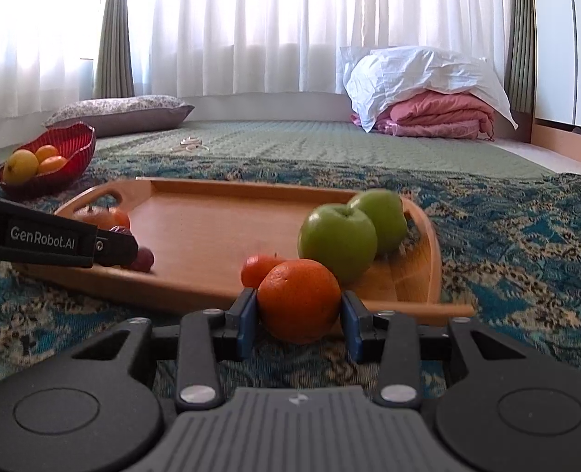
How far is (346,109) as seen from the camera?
1646 millimetres

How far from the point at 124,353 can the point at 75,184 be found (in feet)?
1.875

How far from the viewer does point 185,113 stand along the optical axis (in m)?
1.373

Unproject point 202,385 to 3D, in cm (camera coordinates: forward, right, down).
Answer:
(6.3, -1.8, 3.0)

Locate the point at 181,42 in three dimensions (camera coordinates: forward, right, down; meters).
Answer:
(1.566, -0.592, -1.020)

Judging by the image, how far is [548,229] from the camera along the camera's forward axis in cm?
33.9

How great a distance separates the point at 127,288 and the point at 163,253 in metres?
0.078

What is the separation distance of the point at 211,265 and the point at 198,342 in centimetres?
20.0

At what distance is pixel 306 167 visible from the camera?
624 millimetres

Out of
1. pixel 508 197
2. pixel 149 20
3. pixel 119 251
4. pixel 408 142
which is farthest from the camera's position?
pixel 149 20

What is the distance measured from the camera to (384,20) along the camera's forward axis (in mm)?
1431

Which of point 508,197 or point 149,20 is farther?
point 149,20

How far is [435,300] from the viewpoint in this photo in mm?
203

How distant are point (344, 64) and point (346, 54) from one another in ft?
0.170

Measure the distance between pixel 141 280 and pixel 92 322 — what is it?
0.048 m

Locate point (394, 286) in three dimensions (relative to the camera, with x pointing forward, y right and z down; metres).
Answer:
(0.252, 0.078, 0.038)

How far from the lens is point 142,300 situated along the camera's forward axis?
220 millimetres

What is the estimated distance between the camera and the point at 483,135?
1276 millimetres

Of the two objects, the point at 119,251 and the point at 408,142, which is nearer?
the point at 119,251

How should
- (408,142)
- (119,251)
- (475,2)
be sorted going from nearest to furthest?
1. (119,251)
2. (408,142)
3. (475,2)

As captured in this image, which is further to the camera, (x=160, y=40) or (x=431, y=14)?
(x=160, y=40)

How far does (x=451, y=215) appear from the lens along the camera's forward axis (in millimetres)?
401

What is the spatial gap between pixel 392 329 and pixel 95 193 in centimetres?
37.3
